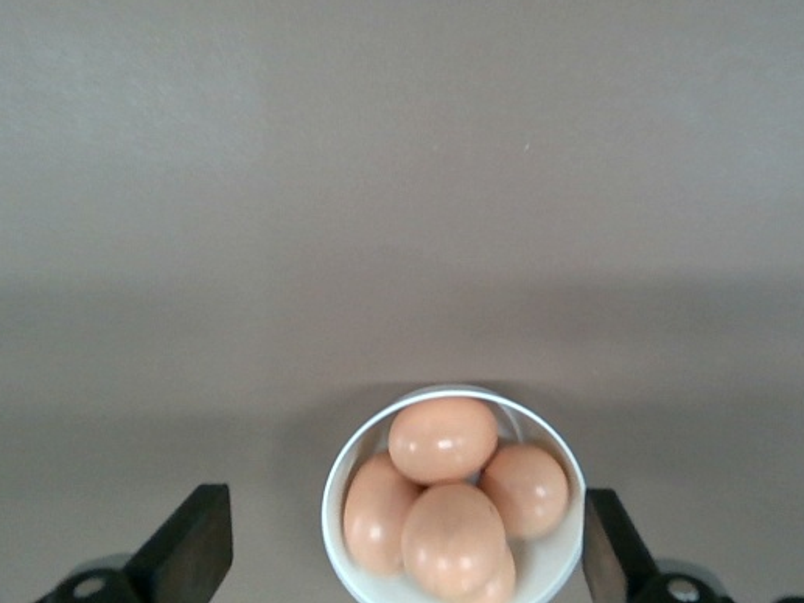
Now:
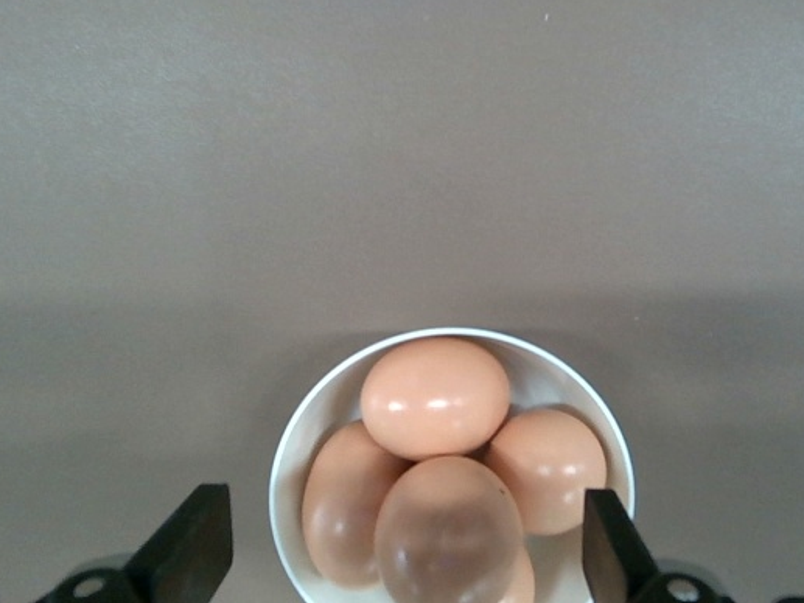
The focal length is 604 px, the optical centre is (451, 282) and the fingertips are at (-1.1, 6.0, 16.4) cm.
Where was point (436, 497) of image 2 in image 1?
[444, 513]
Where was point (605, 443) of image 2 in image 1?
[568, 473]
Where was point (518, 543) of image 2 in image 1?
[502, 545]
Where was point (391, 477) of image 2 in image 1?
[410, 498]
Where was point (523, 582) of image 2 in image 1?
[507, 572]
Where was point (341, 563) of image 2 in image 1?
[374, 558]
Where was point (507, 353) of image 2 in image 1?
[497, 404]
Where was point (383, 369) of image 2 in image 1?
[404, 419]
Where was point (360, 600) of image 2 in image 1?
[388, 585]
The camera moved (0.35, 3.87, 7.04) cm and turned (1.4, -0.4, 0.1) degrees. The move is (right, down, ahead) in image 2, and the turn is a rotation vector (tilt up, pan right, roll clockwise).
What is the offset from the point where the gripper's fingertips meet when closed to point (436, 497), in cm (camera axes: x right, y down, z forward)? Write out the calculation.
Match in image 1: (444, 513)
Lens distortion: small
Without the rotation = (444, 513) rotated by (-1.4, 0.4, -0.1) degrees = (449, 530)
Parallax in y = 530 - 497 = 33 px
Pixels from centre = 530 - 282 = 248 px
Depth = (focal length * move down - pixels from centre * move ahead) / parallax = (604 * 3.87 - 248 * 7.04) / 33 = (2337.48 - 1745.92) / 33 = 591.56 / 33 = 17.9 cm
Right of the camera = (x - centre x) * depth / focal length = (436 - 451) * 17.9 / 604 = -0.4 cm
Down from the camera = (y - centre y) * depth / focal length = (497 - 282) * 17.9 / 604 = 6.4 cm
Offset = (right, down, depth) - fingertips = (-0.4, 6.4, 17.9) - (-1.1, 6.0, 16.4) = (0.7, 0.4, 1.5) cm
Is that point where the fingertips would close? maybe
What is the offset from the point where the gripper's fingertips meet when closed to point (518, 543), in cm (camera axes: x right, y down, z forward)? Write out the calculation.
Match in image 1: (502, 545)
Lens distortion: small
Without the rotation = (502, 545) rotated by (-1.4, 0.4, -0.1) degrees = (507, 563)
Parallax in y = 563 - 543 = 20 px
Pixels from centre = 563 - 282 = 281 px
Depth = (focal length * move down - pixels from centre * move ahead) / parallax = (604 * 3.87 - 281 * 7.04) / 20 = (2337.48 - 1978.24) / 20 = 359.24 / 20 = 18.0 cm
Right of the camera = (x - centre x) * depth / focal length = (518 - 451) * 18.0 / 604 = 2.0 cm
Down from the camera = (y - centre y) * depth / focal length = (543 - 282) * 18.0 / 604 = 7.8 cm
Offset = (right, down, depth) - fingertips = (2.0, 7.8, 18.0) - (-1.1, 6.0, 16.4) = (3.1, 1.8, 1.6) cm
Is that point where the fingertips would close? no
